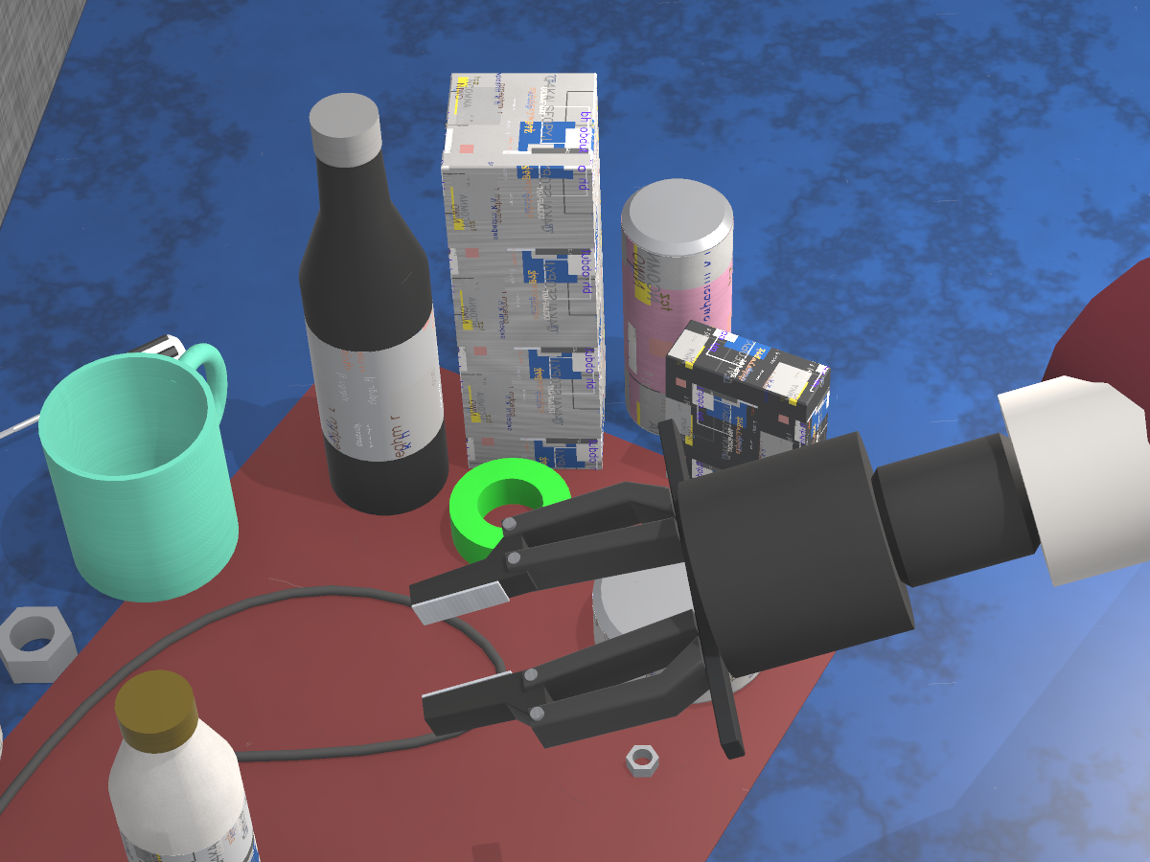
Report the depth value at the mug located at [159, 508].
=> about 115.4 cm
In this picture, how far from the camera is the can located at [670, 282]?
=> about 117.7 cm
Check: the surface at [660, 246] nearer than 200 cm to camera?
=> yes
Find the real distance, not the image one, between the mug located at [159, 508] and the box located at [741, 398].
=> about 27.5 cm
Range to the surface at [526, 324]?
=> about 117.4 cm
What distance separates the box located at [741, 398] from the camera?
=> about 117.4 cm
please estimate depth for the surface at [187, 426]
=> about 121.6 cm
